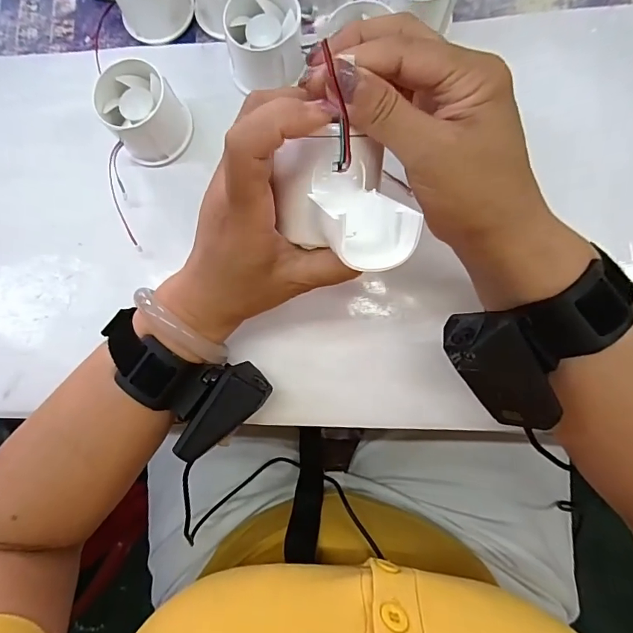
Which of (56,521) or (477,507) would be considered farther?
(477,507)

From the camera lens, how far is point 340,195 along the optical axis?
0.209 m

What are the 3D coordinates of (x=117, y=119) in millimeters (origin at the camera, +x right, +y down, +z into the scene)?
(-142, -140, 286)

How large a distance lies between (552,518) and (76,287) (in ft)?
1.530

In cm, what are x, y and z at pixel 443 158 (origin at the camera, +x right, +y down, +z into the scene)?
(5.2, -6.7, 18.5)

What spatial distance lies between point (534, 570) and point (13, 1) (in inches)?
26.09

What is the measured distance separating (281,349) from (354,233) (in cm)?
12.1

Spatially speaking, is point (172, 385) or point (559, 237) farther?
point (172, 385)

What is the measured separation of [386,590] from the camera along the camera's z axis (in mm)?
227

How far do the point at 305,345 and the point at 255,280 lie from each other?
96 millimetres

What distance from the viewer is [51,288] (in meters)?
0.314

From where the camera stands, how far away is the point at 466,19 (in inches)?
12.84

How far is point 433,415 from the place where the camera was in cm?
30.9

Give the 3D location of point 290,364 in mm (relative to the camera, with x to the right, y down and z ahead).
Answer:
(-20, 33, 306)

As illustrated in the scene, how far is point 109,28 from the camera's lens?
32.5 cm

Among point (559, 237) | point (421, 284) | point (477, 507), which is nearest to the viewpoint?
point (559, 237)

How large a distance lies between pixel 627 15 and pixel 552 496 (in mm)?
393

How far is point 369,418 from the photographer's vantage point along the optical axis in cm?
31.6

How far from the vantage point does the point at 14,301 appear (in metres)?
0.311

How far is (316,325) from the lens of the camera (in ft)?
1.015

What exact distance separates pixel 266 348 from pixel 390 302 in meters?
0.092

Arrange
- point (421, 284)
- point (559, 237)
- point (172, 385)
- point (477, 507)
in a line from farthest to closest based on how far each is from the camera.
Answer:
1. point (477, 507)
2. point (421, 284)
3. point (172, 385)
4. point (559, 237)

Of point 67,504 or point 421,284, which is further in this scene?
point 421,284
